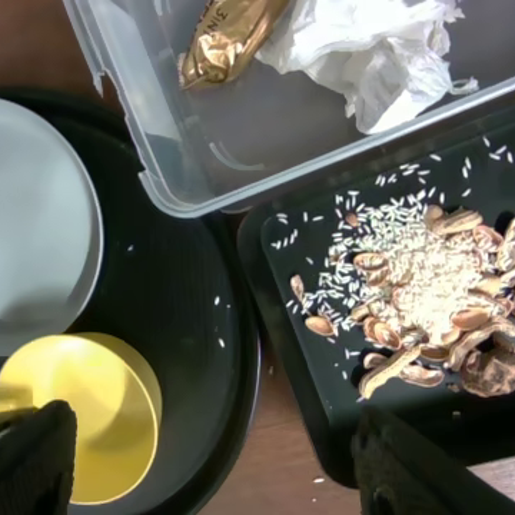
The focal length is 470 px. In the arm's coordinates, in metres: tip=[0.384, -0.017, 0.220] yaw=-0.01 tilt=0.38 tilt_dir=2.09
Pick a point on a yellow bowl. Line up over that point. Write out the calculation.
Yellow bowl: at (83, 369)
Where the gripper would land: (280, 275)
Offset right in the image: about -0.141 m
Offset up in the image: about -0.072 m
Image right, in the arm's axes = (cos(yaw), sin(yaw)) = (cos(-0.01), sin(-0.01)) = (1.000, -0.010)
Image up, in the arm's axes = (-sin(yaw), cos(yaw)) = (0.010, 1.000)
Move = offset right * image right + offset up * image up = -0.141 * (1.000, -0.010) + (-0.072) * (0.010, 1.000) = (-0.142, -0.071) m
New position = tip + move = (0.384, -0.017) + (-0.142, -0.071) = (0.242, -0.088) m
Length of the move = sqrt((-0.142)^2 + (-0.071)^2) = 0.159 m
Lined up before moving (within 0.02 m)? 0.159 >= 0.02, so no
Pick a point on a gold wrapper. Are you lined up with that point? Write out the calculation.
Gold wrapper: at (236, 20)
Where the gripper would land: (280, 275)
Offset right in the image: about -0.027 m
Offset up in the image: about 0.157 m
Image right, in the arm's axes = (cos(yaw), sin(yaw)) = (cos(-0.01), sin(-0.01)) = (1.000, -0.010)
Image up, in the arm's axes = (-sin(yaw), cos(yaw)) = (0.010, 1.000)
Move = offset right * image right + offset up * image up = -0.027 * (1.000, -0.010) + 0.157 * (0.010, 1.000) = (-0.025, 0.157) m
New position = tip + move = (0.384, -0.017) + (-0.025, 0.157) = (0.359, 0.140) m
Length of the move = sqrt((-0.025)^2 + 0.157^2) = 0.159 m
Lined up (within 0.02 m)? 0.159 >= 0.02, so no
